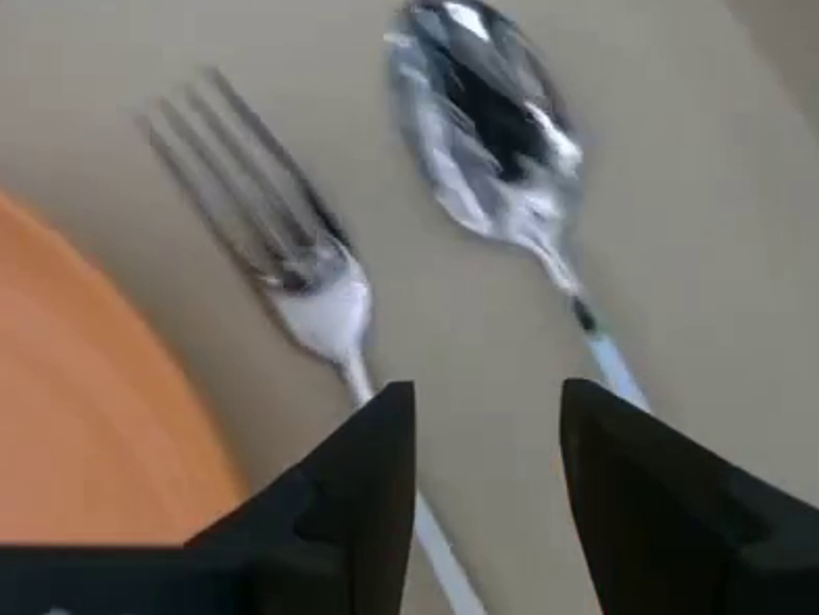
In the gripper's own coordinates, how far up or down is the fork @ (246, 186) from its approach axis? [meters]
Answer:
Up: 0.024 m.
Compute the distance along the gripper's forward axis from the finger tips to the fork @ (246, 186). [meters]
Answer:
0.056 m.
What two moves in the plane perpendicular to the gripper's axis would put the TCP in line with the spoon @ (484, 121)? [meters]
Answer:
Right: 0.002 m; up: 0.040 m.
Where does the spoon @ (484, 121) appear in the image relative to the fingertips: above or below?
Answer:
Above.
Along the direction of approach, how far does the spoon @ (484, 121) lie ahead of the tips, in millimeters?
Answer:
46 mm.
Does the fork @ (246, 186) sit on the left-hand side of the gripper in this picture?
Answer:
Yes.
